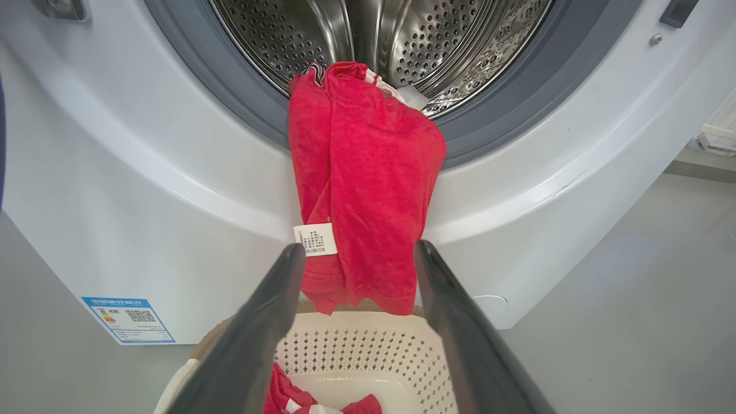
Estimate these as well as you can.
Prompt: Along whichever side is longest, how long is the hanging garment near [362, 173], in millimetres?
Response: Approx. 205 millimetres

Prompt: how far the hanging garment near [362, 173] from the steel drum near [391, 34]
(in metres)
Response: Approx. 0.391 metres

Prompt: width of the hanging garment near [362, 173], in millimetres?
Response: Approx. 100 millimetres

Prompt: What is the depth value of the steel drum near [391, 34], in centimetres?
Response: Approx. 48.0 centimetres

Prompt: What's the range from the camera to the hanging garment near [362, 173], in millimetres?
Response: Approx. 193 millimetres

